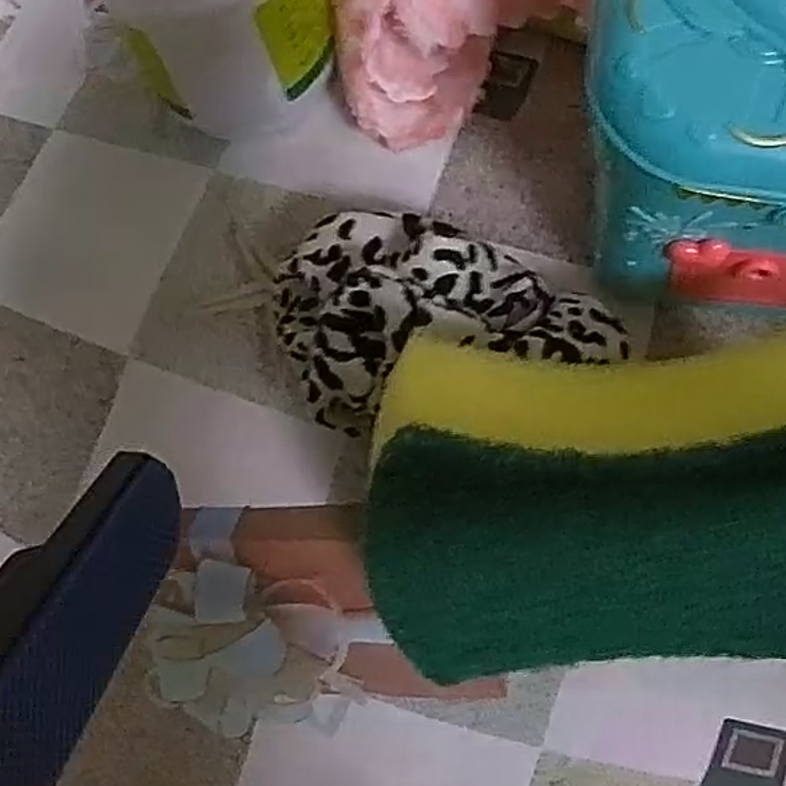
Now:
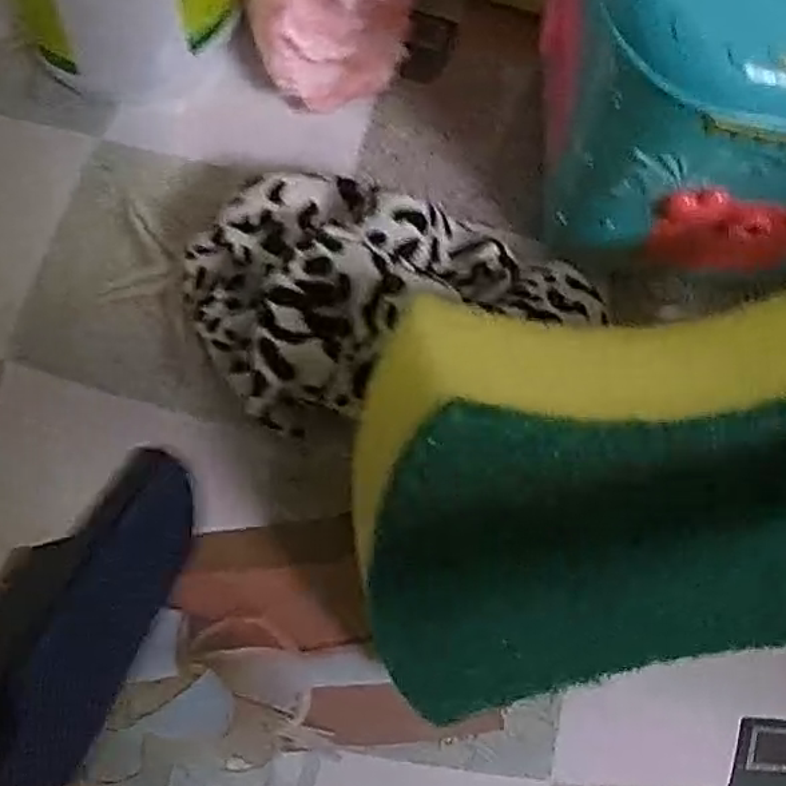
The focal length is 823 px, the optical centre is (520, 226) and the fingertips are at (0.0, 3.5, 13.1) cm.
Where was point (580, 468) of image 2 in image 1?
[530, 489]
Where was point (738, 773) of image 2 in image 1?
[714, 769]
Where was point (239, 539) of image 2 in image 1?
[307, 514]
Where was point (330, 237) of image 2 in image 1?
[373, 274]
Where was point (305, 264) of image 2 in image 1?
[350, 296]
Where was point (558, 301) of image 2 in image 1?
[577, 331]
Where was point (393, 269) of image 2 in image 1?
[422, 303]
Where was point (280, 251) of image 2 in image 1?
[340, 281]
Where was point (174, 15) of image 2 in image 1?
[269, 70]
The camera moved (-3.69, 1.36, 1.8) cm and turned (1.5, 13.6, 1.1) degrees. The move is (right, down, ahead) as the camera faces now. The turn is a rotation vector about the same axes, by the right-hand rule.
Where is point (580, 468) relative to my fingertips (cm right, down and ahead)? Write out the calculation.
In image 1: (530, 489)
Lens distortion: small
With the camera's turn undone = (530, 489) rotated by (-1.5, -13.6, -1.1) degrees = (336, 522)
Disparity in x = 336 - 580 = -244 px
Pixels from centre = 336 - 520 = -184 px
Depth = (focal length * move right - pixels from centre * move ahead) / disparity = (823 * (-3.69) - (-184) * 1.8) / (-244) = (-3036.87 - (-331.2)) / (-244) = -2705.67 / (-244) = 11.1 cm
Right of the camera = (x - centre x) * depth / focal length = (580 - 520) * 11.1 / 823 = 0.8 cm
Down from the camera = (y - centre y) * depth / focal length = (468 - 226) * 11.1 / 823 = 3.3 cm
From the fingertips = (right, down, depth) - fingertips = (0.8, 3.3, 11.1) - (0.0, 3.5, 13.1) = (0.8, -0.2, -2.0) cm
If I closed now, would that point be between the fingertips? yes
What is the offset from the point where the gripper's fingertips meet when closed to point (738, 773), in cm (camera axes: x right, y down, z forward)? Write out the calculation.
In image 1: (714, 769)
Lens distortion: noticeable, but triangulation still works here
With the camera's turn undone = (714, 769) rotated by (-1.5, -13.6, -1.1) degrees = (527, 782)
Disparity in x = 527 - 738 = -211 px
Pixels from centre = 527 - 520 = 7 px
Depth = (focal length * move right - pixels from centre * move ahead) / disparity = (823 * (-3.69) - 7 * 1.8) / (-211) = (-3036.87 - 12.6) / (-211) = -3049.47 / (-211) = 14.5 cm
Right of the camera ~ 4.7 cm
Down from the camera ~ 11.8 cm
From the fingertips = (right, down, depth) - fingertips = (4.7, 11.8, 14.5) - (0.0, 3.5, 13.1) = (4.7, 8.3, 1.4) cm
If I closed now, would that point be between the fingertips? no
